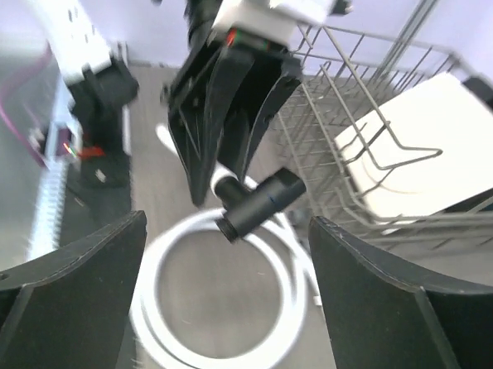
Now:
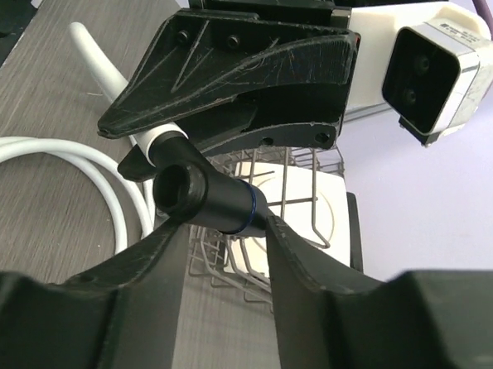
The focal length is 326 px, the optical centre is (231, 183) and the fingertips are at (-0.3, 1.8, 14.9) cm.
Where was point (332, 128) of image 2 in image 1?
[284, 76]
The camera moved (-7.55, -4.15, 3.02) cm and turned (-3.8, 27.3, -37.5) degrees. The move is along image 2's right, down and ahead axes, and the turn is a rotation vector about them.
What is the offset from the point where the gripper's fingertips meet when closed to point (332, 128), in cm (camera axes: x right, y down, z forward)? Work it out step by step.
Match in image 1: (284, 76)
Lens distortion: small
Corrected for the turn = (284, 76) rotated by (3.8, -27.3, 37.5) degrees = (199, 60)
Disparity in x = 199 - 332 = -133 px
Pixels from centre = 199 - 231 = -32 px
Depth = (focal length · move right - pixels from centre · move ahead) / disparity = (326 · (-7.55) - (-32) · 3.02) / (-133) = (-2461.3 - (-96.64)) / (-133) = -2364.66 / (-133) = 17.8 cm
Right of the camera = (x - centre x) · depth / focal length = (332 - 231) · 17.8 / 326 = 5.5 cm
Down from the camera = (y - centre y) · depth / focal length = (128 - 183) · 17.8 / 326 = -3.0 cm
Offset = (right, down, depth) - fingertips = (5.5, -3.0, 17.8) - (-0.3, 1.8, 14.9) = (5.8, -4.8, 2.9) cm
Would closing now pinch that exact spot? no
